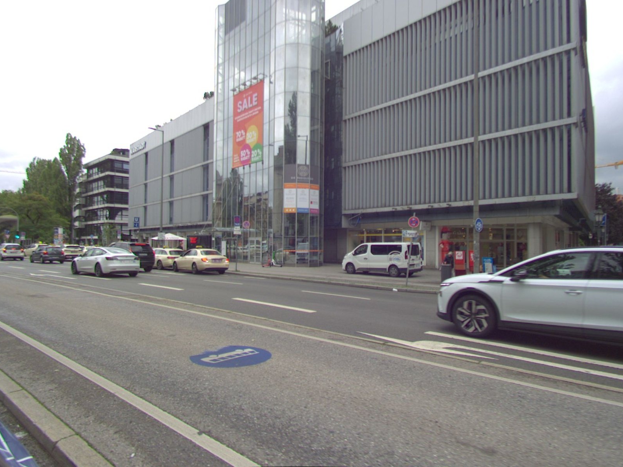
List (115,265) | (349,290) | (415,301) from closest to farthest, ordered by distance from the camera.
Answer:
(415,301), (349,290), (115,265)

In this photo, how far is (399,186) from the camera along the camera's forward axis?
29061mm

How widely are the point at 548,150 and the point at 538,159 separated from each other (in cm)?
71

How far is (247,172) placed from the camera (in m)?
34.9

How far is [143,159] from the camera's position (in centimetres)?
6938

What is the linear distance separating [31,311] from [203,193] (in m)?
45.9

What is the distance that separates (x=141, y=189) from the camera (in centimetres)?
6998

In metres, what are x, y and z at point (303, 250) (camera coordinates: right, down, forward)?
(-0.70, 1.44, 34.24)

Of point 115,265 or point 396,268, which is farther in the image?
point 396,268

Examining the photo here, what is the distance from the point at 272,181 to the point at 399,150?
33.8 feet

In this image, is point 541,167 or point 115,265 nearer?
point 115,265

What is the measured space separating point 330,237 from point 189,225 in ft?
85.3

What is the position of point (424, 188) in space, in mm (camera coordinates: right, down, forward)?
(8027, -3089, 27859)

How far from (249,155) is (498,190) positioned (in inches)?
788

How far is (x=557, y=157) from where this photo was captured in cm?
2154

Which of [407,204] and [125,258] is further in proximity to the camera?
[407,204]

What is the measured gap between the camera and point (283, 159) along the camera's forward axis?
100.0 ft

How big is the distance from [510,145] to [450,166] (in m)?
3.89

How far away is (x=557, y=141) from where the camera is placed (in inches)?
851

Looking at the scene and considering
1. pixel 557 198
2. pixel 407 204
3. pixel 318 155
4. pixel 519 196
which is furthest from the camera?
pixel 318 155

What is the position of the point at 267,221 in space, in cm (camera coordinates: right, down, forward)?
(-360, -95, 3174)

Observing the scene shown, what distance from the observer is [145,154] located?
229ft

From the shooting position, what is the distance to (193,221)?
2122 inches
